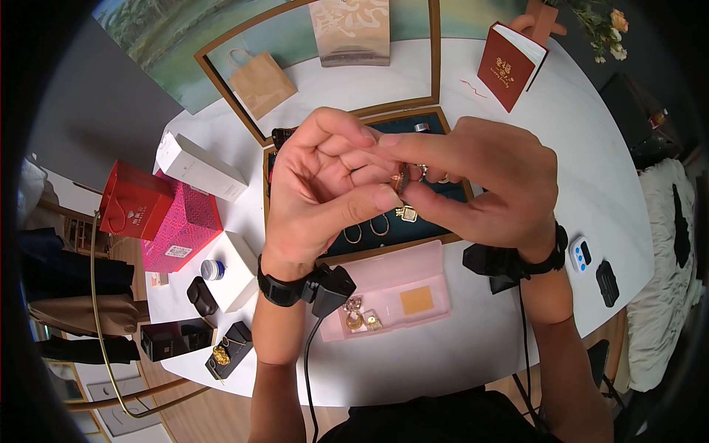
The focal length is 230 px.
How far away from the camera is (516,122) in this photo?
36.2 centimetres

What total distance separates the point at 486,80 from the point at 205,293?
0.769 m

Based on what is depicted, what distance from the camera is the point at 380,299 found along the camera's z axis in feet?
1.155

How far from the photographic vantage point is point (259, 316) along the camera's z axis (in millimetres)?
249

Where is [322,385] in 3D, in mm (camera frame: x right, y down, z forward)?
(-80, 291, 342)

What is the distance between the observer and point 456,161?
9.0cm

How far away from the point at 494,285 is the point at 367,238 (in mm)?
221

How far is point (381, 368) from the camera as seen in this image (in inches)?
13.11

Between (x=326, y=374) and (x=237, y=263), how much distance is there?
0.832ft

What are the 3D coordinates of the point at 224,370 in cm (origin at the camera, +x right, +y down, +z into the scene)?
(-30.2, 30.3, 34.5)

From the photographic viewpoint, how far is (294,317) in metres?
0.247

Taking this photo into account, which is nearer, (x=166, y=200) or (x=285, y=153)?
(x=285, y=153)

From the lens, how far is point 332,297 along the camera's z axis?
0.698 feet

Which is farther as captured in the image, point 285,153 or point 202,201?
point 202,201

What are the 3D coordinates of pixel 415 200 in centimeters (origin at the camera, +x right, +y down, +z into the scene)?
(2.9, -1.6, 12.9)

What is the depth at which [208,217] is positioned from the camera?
15.28 inches

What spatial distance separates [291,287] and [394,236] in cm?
19.6

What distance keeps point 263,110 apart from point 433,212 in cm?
56.0

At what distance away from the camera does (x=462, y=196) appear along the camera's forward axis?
0.131 meters

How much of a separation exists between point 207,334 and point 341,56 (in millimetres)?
702
